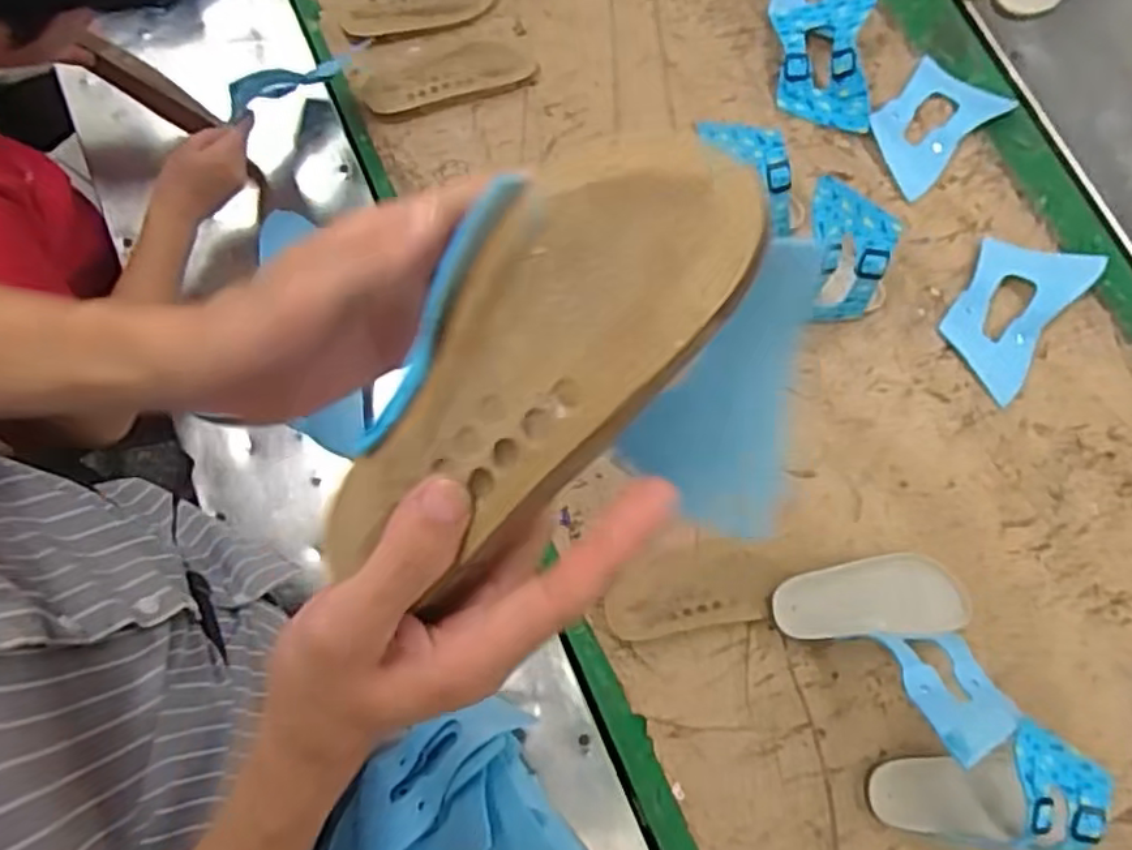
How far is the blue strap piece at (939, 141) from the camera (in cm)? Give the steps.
Edge pixels: (905, 199), (1012, 99)
True size ≈ 18.1 cm
Size in the image = √((1012 − 905)² + (199 − 99)²) = 146 px
Focal length ≈ 800 px
Distance = focal length × true size / size in the image = 800 × 18.1 / 146 = 99.2 cm
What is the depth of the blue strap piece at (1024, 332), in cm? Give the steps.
Edge pixels: (1102, 255), (998, 405)
True size ≈ 20.8 cm
Size in the image = √((1102 − 998)² + (405 − 255)²) = 183 px
Distance = focal length × true size / size in the image = 800 × 20.8 / 183 = 90.9 cm
